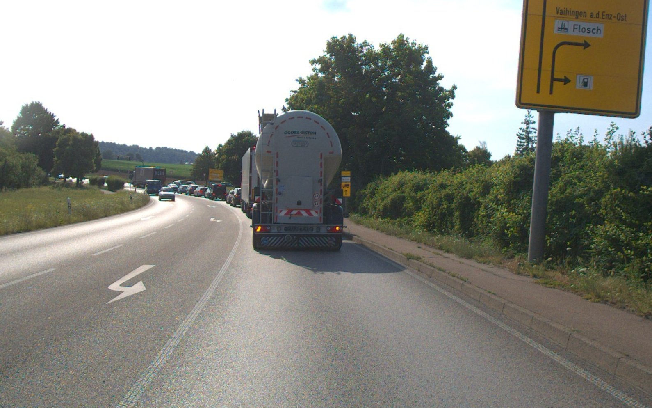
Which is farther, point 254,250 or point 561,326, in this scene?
point 254,250

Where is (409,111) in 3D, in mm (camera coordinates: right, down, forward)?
(5675, -5979, 45001)

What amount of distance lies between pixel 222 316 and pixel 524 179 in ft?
31.9

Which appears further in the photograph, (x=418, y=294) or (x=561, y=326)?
(x=418, y=294)

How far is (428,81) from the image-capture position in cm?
4828

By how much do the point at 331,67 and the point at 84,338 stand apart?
141ft

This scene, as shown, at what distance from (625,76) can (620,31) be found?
844 mm

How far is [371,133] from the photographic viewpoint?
4489 centimetres

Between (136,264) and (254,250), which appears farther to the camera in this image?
(254,250)

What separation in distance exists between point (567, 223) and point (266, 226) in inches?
320

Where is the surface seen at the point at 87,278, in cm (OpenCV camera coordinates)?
(-414, 123, 1151)

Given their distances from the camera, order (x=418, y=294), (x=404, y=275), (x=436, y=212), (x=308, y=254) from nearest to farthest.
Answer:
1. (x=418, y=294)
2. (x=404, y=275)
3. (x=308, y=254)
4. (x=436, y=212)

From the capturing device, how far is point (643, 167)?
10.6 metres

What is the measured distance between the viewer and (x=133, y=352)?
254 inches

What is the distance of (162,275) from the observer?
12217 millimetres

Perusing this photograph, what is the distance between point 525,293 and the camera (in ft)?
32.0

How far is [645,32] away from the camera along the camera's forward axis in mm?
13078

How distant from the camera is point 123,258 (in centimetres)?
1504

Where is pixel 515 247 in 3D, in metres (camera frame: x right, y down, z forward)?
(4.43, 0.97, 15.46)

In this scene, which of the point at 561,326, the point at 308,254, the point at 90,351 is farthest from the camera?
the point at 308,254

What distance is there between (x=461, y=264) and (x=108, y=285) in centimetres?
698

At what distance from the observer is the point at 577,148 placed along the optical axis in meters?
15.4

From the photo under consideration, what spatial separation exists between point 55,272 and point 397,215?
18.8 metres
